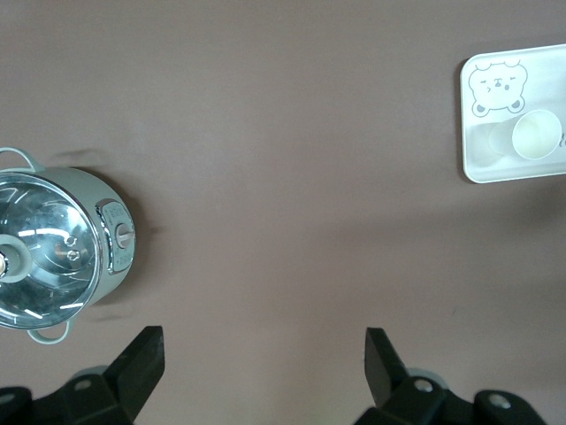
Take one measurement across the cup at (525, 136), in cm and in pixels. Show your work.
Real size ≈ 8.1 cm
Opposite edges: (518, 116), (534, 160)
Size in the image = √((534 - 518)² + (160 - 116)²) = 47 px
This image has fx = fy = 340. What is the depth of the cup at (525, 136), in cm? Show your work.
Depth = focal length × real size / size in the image = 340 × 8.1 / 47 = 58.6 cm
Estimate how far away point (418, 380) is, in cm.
10.5
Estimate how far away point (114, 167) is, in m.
0.618
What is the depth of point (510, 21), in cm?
58.4
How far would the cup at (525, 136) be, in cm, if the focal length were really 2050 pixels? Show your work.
Depth = focal length × real size / size in the image = 2050 × 8.1 / 47 = 353.3 cm
